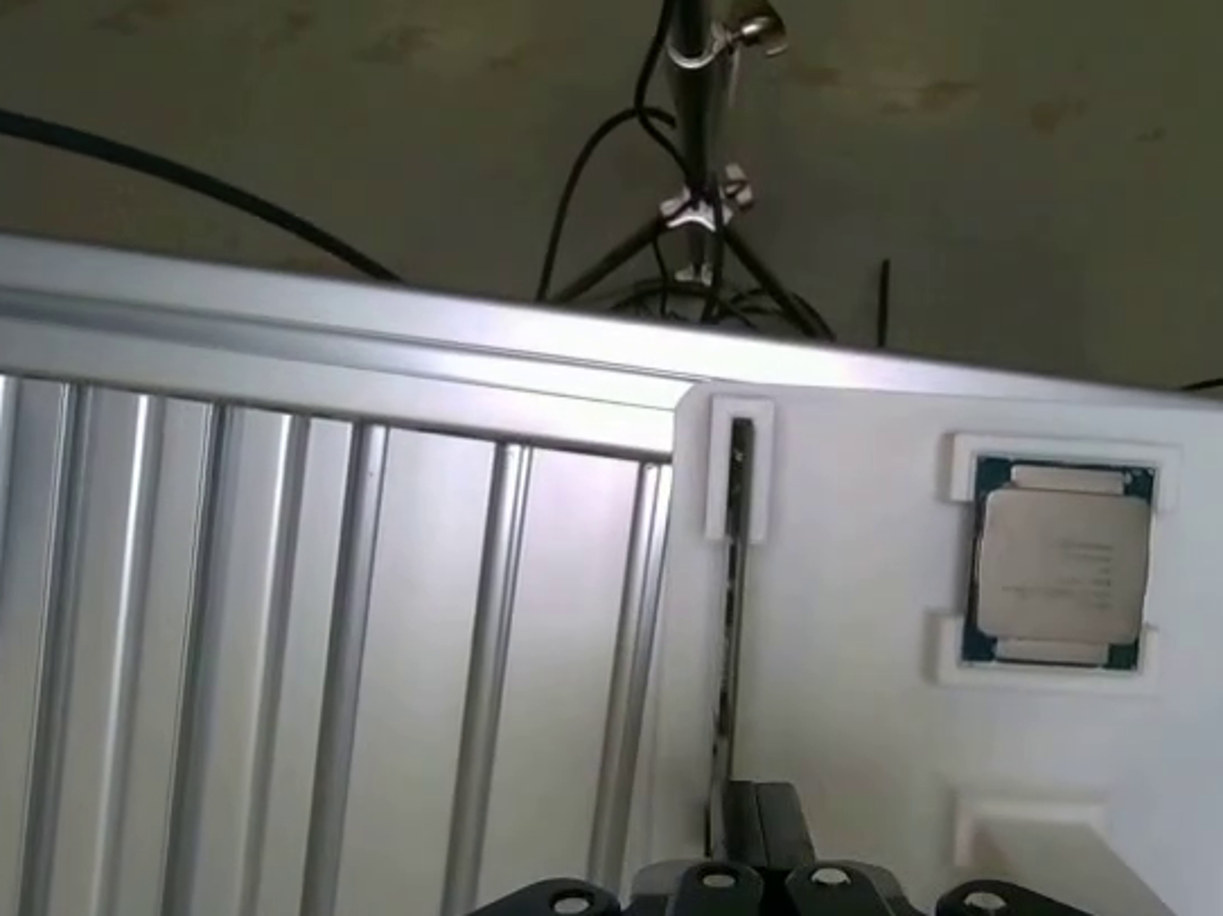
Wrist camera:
the processor chip at (1061,531) observed depth (inches): 9
